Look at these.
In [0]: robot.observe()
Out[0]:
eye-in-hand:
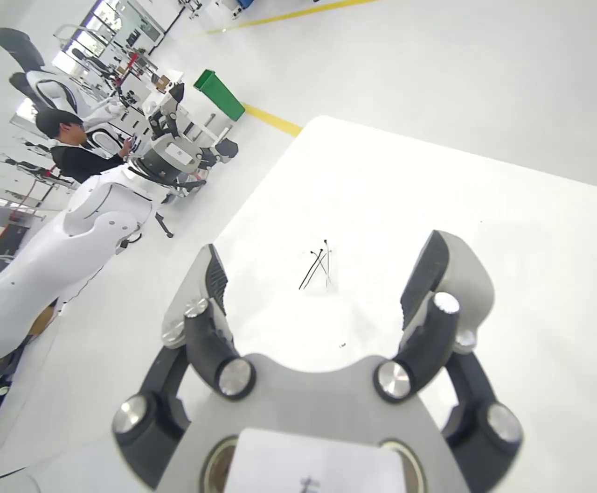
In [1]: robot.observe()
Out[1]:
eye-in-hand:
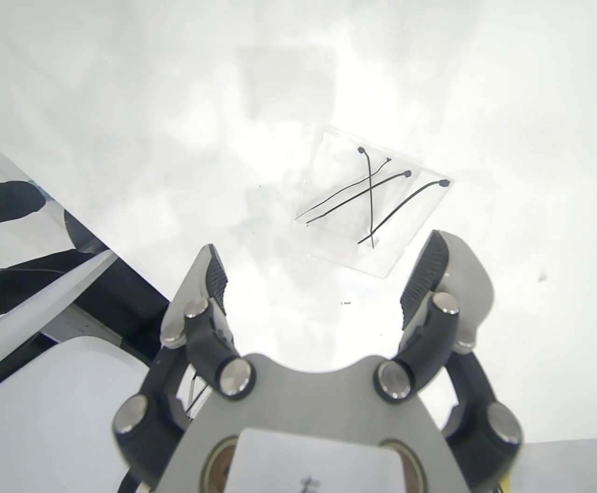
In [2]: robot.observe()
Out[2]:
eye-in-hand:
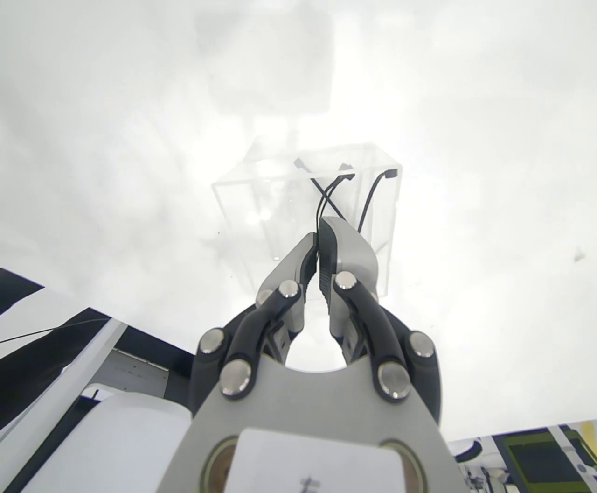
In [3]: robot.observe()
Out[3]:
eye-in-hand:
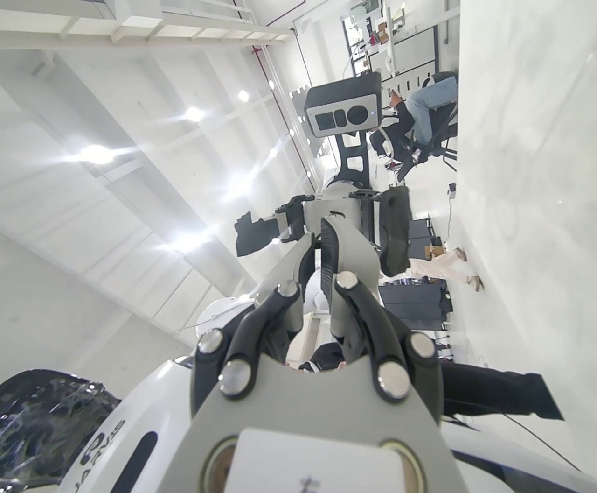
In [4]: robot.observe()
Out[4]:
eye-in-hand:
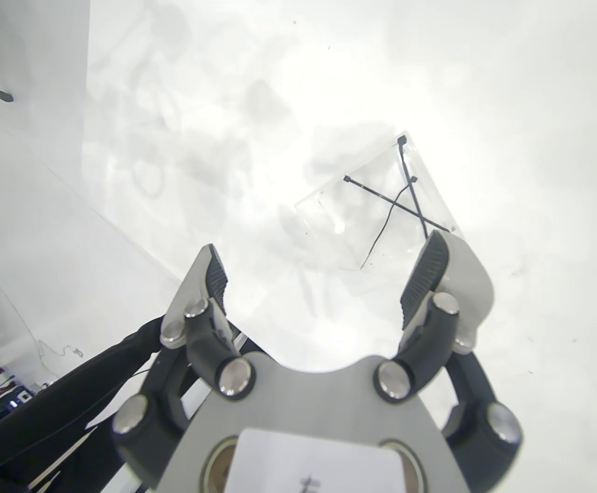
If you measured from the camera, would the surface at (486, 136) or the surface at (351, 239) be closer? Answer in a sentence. The nearer to the camera, of the surface at (486, 136) and the surface at (351, 239), is the surface at (486, 136).
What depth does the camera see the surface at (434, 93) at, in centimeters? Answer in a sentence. The distance from the camera to the surface at (434, 93) is 14.6 cm.
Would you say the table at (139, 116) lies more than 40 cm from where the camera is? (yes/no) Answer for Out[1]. no
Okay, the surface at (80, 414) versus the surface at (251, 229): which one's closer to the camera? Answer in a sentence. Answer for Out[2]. For the surface at (80, 414) versus the surface at (251, 229), closer to the camera is the surface at (251, 229).
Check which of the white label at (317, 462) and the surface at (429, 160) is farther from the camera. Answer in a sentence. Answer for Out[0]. Given the white label at (317, 462) and the surface at (429, 160), the farther one from the lens is the surface at (429, 160).
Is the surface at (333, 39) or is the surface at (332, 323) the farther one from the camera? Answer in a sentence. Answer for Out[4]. For the surface at (333, 39) versus the surface at (332, 323), the deeper object is the surface at (332, 323).
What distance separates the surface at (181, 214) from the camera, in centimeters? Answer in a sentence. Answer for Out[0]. The distance from the camera to the surface at (181, 214) is 229.8 cm.
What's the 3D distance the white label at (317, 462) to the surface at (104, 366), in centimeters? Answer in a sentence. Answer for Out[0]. The white label at (317, 462) and the surface at (104, 366) are 298.2 cm apart.
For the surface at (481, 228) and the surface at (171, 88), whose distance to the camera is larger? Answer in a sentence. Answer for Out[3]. From the camera's viewpoint, the farther of the surface at (481, 228) and the surface at (171, 88) is the surface at (171, 88).
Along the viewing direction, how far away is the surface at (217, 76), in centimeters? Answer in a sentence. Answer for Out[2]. The range from the camera to the surface at (217, 76) is 11.3 cm.
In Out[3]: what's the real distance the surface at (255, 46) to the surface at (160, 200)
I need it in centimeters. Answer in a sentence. The segment joining the surface at (255, 46) and the surface at (160, 200) has a length of 485.5 cm.
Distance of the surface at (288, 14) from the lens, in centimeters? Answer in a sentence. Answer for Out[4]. The surface at (288, 14) sits 15.8 cm from the camera.
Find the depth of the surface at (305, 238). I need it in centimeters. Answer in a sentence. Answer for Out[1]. The surface at (305, 238) is at a depth of 20.7 cm.
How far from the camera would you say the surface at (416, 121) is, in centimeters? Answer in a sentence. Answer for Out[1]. Looking through the camera, the surface at (416, 121) is about 15.3 cm away.
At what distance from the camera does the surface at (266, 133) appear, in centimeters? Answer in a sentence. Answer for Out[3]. From where the picture was taken, the surface at (266, 133) is about 575.0 cm away.
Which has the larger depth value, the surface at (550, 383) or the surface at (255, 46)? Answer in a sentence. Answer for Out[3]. Of the surface at (550, 383) and the surface at (255, 46), the camera is farther from the surface at (255, 46).
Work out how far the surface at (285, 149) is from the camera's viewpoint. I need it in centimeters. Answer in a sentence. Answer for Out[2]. The depth at the surface at (285, 149) is 13.3 cm.
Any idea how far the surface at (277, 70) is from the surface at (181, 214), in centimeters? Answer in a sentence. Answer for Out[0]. The surface at (181, 214) lies at a distance from the surface at (277, 70) of about 200.0 cm.
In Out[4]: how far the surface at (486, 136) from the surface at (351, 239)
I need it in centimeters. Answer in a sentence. The vector from the surface at (486, 136) to the surface at (351, 239) has a length of 12.4 cm.
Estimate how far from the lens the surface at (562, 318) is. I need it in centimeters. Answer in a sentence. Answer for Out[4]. The surface at (562, 318) is at a depth of 16.5 cm.
